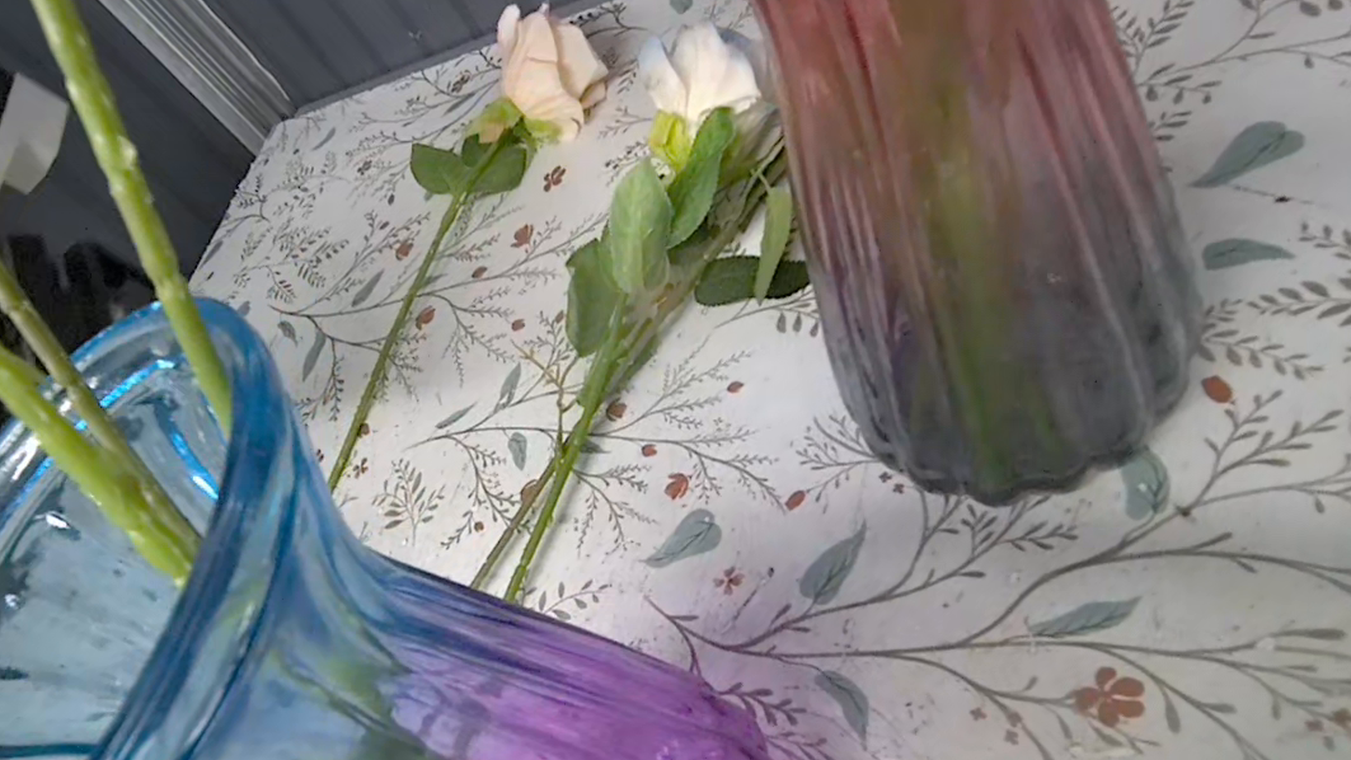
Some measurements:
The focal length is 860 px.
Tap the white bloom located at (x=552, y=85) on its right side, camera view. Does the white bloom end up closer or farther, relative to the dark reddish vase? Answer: Farther.
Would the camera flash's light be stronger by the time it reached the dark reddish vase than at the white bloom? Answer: Yes.
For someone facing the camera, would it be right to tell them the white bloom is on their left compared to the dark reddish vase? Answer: No.
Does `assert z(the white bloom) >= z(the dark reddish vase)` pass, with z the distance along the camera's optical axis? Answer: Yes.
